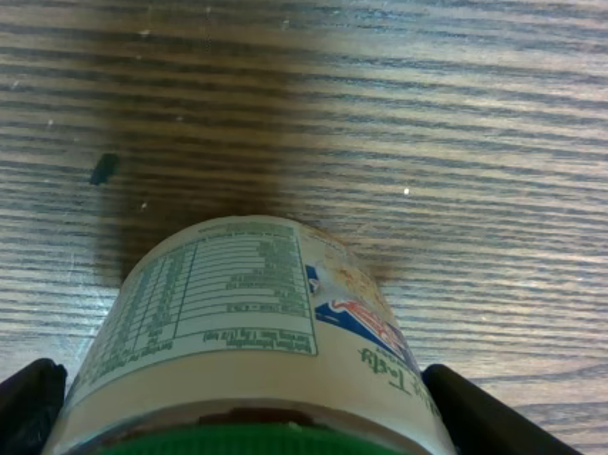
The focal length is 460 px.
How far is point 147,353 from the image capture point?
2.62 inches

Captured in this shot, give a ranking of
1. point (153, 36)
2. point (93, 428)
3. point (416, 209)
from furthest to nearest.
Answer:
point (416, 209)
point (153, 36)
point (93, 428)

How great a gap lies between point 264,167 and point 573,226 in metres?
0.08

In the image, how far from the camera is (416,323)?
125 mm

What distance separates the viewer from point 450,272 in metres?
0.12

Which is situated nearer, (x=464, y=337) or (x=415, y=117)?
(x=415, y=117)

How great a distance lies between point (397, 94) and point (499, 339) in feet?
0.24

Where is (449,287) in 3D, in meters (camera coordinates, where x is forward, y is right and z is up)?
(0.122, 0.036, -0.015)

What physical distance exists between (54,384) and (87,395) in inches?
1.18

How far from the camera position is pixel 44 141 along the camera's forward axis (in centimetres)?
9.5

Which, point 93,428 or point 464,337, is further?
point 464,337

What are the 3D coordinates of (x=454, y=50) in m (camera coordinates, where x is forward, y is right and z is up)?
(0.097, 0.031, 0.036)

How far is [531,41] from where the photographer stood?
0.10m

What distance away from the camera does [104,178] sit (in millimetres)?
100

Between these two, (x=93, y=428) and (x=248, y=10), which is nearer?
(x=93, y=428)

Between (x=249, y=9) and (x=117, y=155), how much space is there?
0.04 metres

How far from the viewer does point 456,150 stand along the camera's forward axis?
10.6 cm

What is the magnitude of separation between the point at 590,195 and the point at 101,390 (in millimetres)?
112

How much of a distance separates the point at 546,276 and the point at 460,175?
3.7cm

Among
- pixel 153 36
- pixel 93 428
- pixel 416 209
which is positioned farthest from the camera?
pixel 416 209

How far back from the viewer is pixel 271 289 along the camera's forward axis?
78mm

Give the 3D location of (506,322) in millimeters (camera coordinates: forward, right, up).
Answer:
(128, 52, -25)

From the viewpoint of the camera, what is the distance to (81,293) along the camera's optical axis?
0.365 feet
